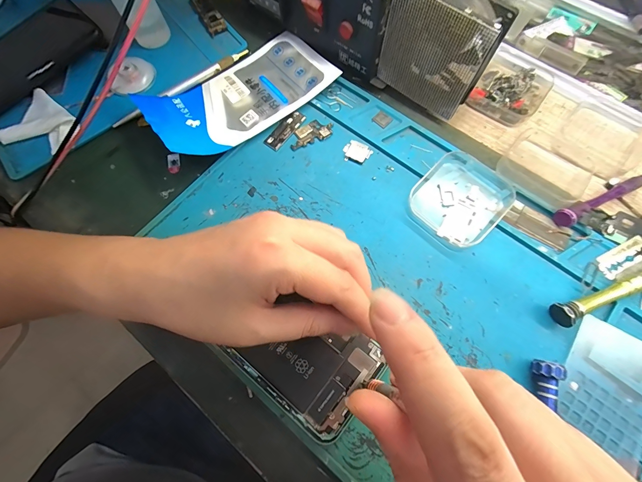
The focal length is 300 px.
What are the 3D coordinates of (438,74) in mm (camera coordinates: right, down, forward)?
(93, -132, 241)

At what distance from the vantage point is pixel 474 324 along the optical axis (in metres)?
0.214

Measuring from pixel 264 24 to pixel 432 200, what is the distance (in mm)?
256

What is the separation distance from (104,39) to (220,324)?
0.315 metres

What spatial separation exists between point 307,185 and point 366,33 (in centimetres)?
13.0

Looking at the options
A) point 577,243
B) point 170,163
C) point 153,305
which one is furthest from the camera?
point 170,163

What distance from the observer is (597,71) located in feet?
0.918

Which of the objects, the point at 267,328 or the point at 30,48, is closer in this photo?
the point at 267,328

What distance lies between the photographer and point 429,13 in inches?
8.16

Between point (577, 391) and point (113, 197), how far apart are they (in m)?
0.377

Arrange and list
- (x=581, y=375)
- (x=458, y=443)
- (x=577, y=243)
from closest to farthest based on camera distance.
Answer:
(x=458, y=443) < (x=581, y=375) < (x=577, y=243)

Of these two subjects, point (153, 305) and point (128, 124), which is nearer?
point (153, 305)

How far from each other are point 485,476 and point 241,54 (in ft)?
1.158

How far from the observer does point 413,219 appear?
0.241 m

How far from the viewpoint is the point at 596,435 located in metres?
0.189

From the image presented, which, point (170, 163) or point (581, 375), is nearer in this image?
point (581, 375)

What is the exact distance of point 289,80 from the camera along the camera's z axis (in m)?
0.285

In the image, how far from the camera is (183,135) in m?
0.252

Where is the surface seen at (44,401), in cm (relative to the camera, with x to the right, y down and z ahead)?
(-83.5, 48.4, 91.3)

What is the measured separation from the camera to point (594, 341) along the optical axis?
0.202 m

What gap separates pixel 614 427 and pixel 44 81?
532 mm

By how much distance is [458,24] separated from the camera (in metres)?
0.201

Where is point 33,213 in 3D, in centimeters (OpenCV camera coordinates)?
(-24.1, -2.3, 25.4)
